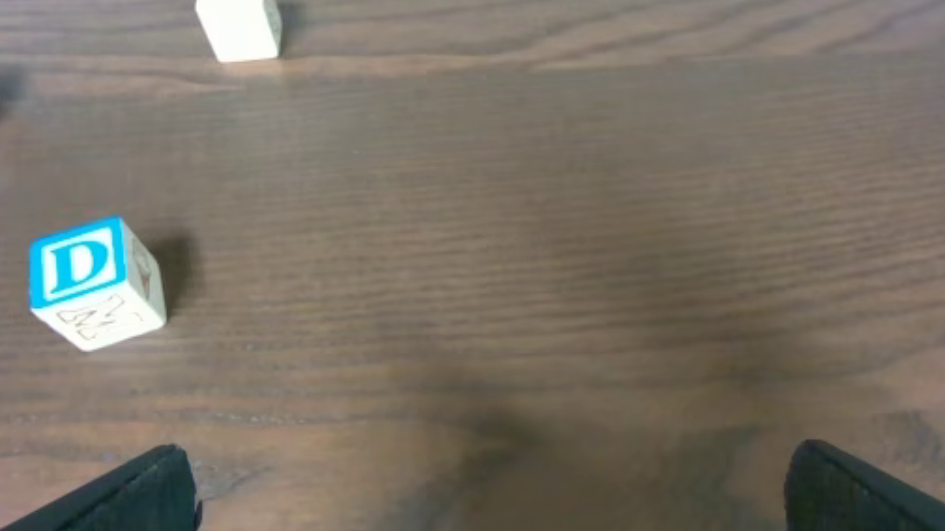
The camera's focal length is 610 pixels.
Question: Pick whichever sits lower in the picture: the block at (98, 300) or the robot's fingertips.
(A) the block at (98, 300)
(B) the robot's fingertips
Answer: B

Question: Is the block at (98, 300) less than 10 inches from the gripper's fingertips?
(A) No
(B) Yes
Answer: B

